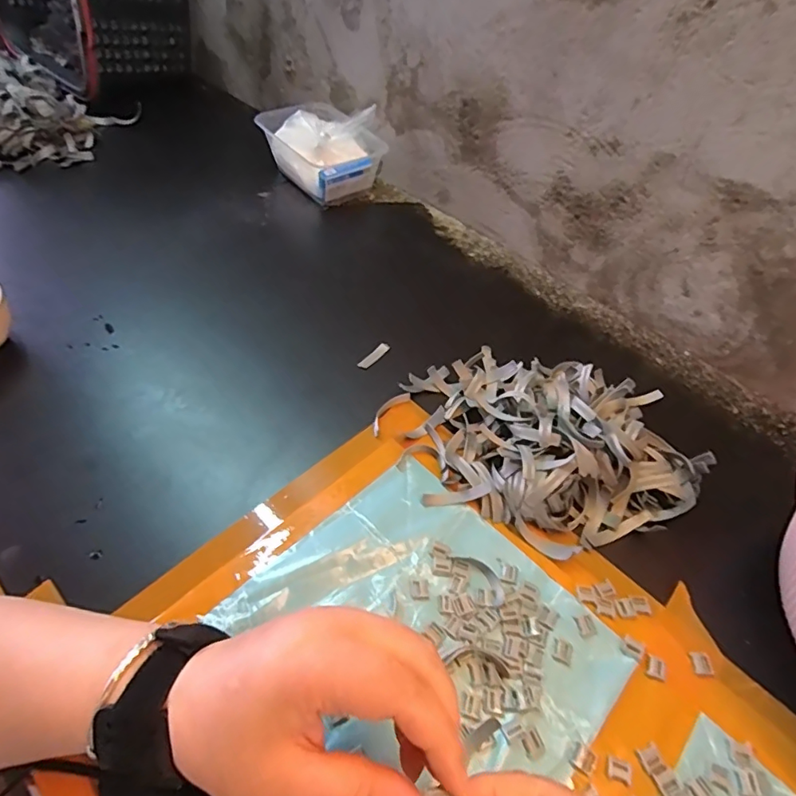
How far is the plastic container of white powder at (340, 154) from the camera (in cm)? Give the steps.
Endpoints: (270, 149), (388, 149)
True size ≈ 15.6 cm
Size in pixels = 388 − 270 = 118 px
Focal length ≈ 510 px
Depth = focal length × true size ÷ size in pixels = 510 × 15.6 ÷ 118 = 67.4 cm
